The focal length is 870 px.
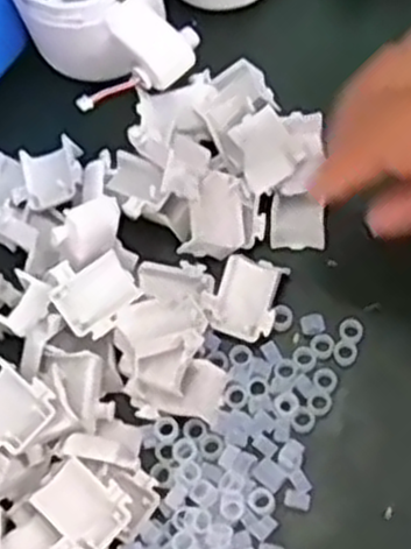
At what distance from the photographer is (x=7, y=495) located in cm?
30.3

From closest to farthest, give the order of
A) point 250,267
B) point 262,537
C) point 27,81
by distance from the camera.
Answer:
point 262,537
point 250,267
point 27,81

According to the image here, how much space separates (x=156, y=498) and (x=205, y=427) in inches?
1.21

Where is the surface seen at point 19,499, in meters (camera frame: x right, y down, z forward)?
(-0.064, 0.078, 0.306)

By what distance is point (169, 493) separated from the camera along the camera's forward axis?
12.11 inches

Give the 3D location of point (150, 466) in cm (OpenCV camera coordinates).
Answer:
(-2.0, 6.9, 31.4)

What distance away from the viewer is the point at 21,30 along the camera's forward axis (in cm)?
37.1

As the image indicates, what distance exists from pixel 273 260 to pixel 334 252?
0.03m

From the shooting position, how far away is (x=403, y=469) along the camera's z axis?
0.31 metres

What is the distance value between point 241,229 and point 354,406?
0.08m

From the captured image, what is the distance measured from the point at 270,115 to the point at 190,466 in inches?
5.58

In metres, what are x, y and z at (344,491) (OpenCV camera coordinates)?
(0.050, 0.078, 0.305)

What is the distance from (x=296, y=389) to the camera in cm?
31.9

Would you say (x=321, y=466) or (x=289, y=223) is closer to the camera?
(x=321, y=466)

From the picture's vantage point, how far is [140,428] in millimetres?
324

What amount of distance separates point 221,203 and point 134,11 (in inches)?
3.30

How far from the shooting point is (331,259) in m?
0.34

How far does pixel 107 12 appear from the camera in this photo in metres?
0.35

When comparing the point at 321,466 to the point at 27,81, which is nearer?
the point at 321,466

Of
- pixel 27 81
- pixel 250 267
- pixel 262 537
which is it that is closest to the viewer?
pixel 262 537

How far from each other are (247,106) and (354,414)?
0.13 meters

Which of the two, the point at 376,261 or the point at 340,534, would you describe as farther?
the point at 376,261

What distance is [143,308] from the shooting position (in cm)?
32.2
